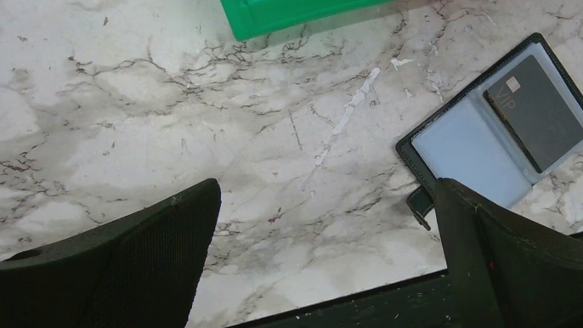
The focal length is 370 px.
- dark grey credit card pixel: (538, 110)
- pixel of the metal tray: Not in this picture.
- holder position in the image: (491, 132)
